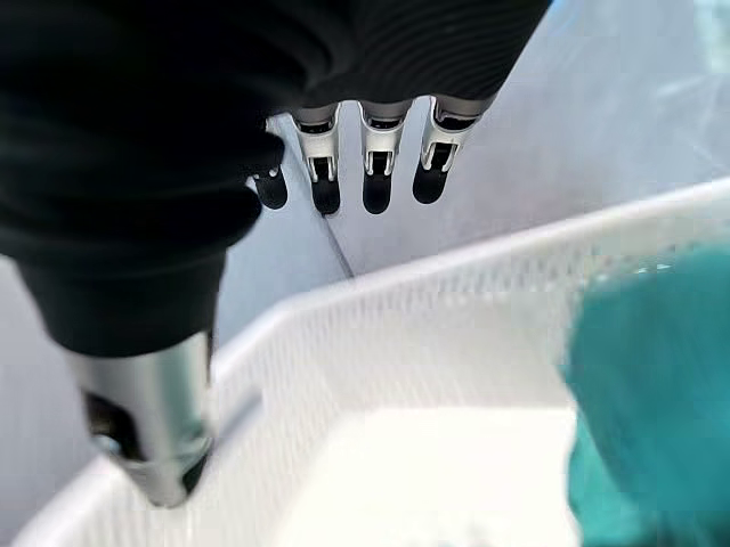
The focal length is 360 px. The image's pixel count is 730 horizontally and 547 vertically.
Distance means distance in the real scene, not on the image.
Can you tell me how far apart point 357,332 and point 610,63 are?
0.313m

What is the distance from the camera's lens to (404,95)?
0.076m

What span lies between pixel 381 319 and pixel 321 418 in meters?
0.114

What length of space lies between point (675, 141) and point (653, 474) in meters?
0.358

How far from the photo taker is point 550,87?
0.329m

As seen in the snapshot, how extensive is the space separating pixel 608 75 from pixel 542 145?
7.0 cm

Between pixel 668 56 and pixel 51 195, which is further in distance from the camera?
pixel 668 56

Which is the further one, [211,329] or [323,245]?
[323,245]

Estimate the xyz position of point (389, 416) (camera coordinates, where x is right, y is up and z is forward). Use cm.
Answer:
(3.8, -11.4, 32.3)

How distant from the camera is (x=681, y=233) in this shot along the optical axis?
0.590ft

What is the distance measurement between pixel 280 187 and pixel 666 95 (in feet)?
1.148

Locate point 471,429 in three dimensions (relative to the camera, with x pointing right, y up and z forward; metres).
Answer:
(0.094, -0.105, 0.272)

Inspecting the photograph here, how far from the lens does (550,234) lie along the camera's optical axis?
8.38 inches

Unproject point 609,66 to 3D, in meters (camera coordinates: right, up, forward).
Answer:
(0.223, 0.190, 0.305)

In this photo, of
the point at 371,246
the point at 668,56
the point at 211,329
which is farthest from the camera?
the point at 371,246

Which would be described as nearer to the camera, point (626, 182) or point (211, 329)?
point (211, 329)

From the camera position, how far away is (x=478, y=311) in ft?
0.829

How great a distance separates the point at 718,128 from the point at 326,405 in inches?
16.02

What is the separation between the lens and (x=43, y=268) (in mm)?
44

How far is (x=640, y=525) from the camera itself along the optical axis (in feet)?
0.250

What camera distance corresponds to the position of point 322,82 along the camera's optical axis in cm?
6.6

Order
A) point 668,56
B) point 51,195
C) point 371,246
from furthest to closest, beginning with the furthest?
point 371,246
point 668,56
point 51,195

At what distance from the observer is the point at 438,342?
0.279 m
